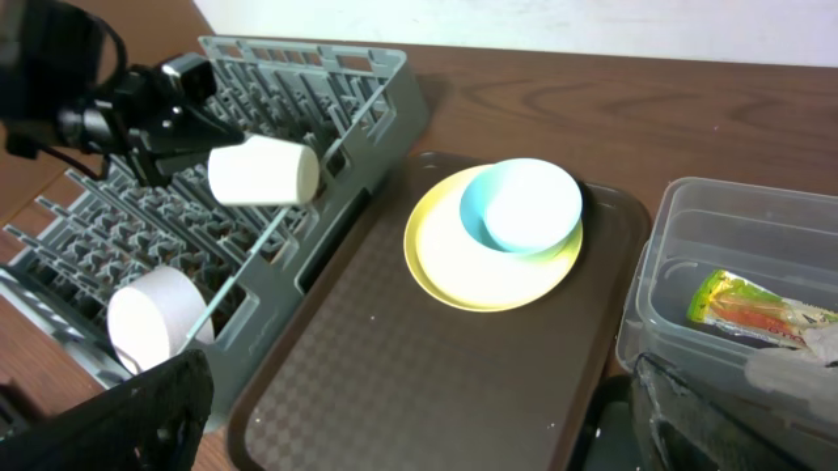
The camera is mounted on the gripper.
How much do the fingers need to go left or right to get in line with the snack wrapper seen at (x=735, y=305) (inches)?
Should be 10.0 inches to the right.
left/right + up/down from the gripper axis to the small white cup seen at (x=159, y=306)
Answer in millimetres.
The gripper should go 242 millimetres to the left and 156 millimetres down.
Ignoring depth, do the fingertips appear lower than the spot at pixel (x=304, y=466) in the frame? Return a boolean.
False.
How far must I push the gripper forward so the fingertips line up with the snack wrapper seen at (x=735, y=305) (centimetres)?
21.1 centimetres along the approach axis.
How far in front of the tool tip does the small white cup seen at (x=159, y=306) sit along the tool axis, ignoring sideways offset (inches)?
Still 10.2 inches.
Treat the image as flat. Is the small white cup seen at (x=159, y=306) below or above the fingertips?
The small white cup seen at (x=159, y=306) appears above the fingertips in the image.
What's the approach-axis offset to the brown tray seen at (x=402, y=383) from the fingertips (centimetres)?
23.2 centimetres more.
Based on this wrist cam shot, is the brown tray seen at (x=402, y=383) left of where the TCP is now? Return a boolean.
true
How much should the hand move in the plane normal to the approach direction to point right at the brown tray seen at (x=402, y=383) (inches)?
To center the brown tray seen at (x=402, y=383) on the tool axis, the gripper moves 0.5 inches to the left and 8.8 inches down.
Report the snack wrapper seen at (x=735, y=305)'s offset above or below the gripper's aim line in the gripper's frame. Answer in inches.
The TCP, moving up or down in the gripper's frame to center on the snack wrapper seen at (x=735, y=305), needs to go 4.7 inches down.
